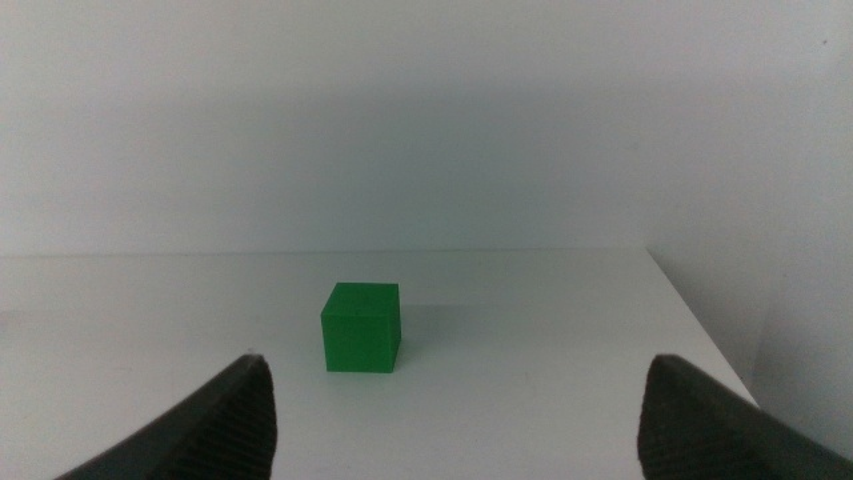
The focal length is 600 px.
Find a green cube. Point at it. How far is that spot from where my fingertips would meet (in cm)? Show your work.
Where the fingertips would meet: pixel (454, 405), depth ≈ 11.9 cm
Green cube: pixel (360, 315), depth ≈ 43.5 cm
Ahead = object depth - fingertip depth = 43.5 - 11.9 = 31.6 cm
Right of the fingertips ≈ -4.9 cm
Down from the fingertips ≈ 2.0 cm
Straight-line distance = sqrt(ahead^2 + right^2 + down^2) = sqrt(31.6^2 + (-4.9)^2 + 2.0^2) = 32.0 cm
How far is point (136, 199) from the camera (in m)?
0.65
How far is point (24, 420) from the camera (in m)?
0.41
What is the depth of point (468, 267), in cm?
61.9
